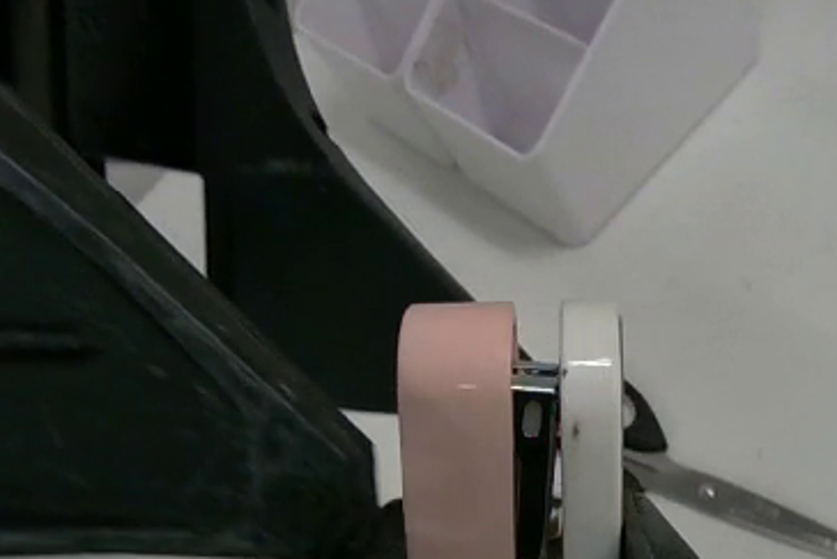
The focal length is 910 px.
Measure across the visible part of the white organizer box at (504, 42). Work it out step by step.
Real size ≈ 22.0 cm
Opposite edges: (313, 42), (755, 42)
Apparent size = 755 - 313 = 442 px
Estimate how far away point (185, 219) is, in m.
0.54
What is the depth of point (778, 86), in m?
0.44
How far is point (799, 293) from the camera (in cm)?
39.1
